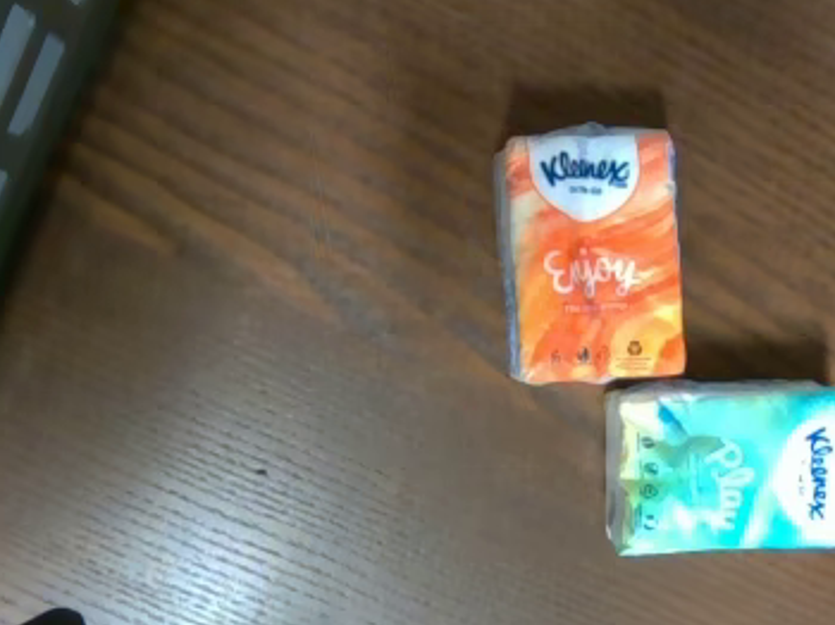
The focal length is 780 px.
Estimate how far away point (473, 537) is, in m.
0.266
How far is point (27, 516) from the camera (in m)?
0.253
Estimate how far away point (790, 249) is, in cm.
26.5
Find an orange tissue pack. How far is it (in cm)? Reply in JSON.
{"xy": [590, 254], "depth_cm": 23.1}
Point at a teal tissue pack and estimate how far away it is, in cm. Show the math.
Location: (728, 468)
Opposite edges: (727, 382), (727, 549)
Span in the image = 549 - 382 = 167 px
Physical span ~ 5.2 cm
Depth = focal length * physical span / span in the image = 780 * 5.2 / 167 = 24.3 cm
